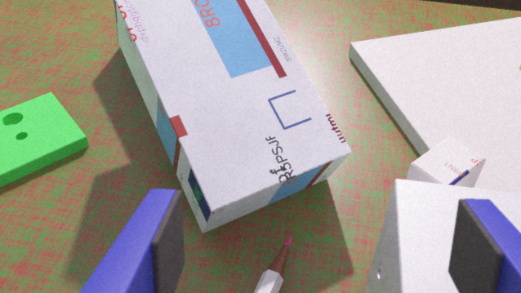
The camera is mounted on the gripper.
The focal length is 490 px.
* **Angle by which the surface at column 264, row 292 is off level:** 0 deg
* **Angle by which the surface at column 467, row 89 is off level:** 0 deg
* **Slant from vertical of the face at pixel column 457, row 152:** 90 deg
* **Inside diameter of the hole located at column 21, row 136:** 0.7 cm
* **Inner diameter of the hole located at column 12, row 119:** 1.2 cm
